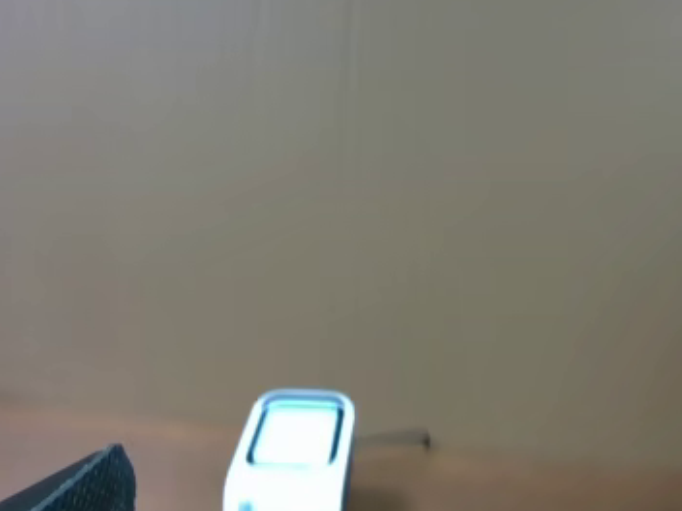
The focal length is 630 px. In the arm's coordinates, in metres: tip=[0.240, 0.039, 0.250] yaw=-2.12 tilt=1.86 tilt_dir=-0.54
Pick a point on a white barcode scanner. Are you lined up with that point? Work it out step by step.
White barcode scanner: at (285, 484)
Spot straight below the gripper: below the picture
Offset right in the picture ≈ -0.111 m
Offset up in the picture ≈ 0.352 m
Picture right, in the arm's axes = (cos(yaw), sin(yaw)) = (cos(-2.12), sin(-2.12)) = (-0.522, -0.853)
Picture up, in the arm's axes = (-sin(yaw), cos(yaw)) = (0.853, -0.522)
Move = offset right × picture right + offset up × picture up = -0.111 × (-0.522, -0.853) + 0.352 × (0.853, -0.522) = (0.358, -0.089) m
New position = tip + move = (0.240, 0.039) + (0.358, -0.089) = (0.598, -0.050) m
Length of the move = √(0.358² + (-0.089)²) = 0.369 m
Lined up (within 0.02 m)? 0.369 ≥ 0.02, so no
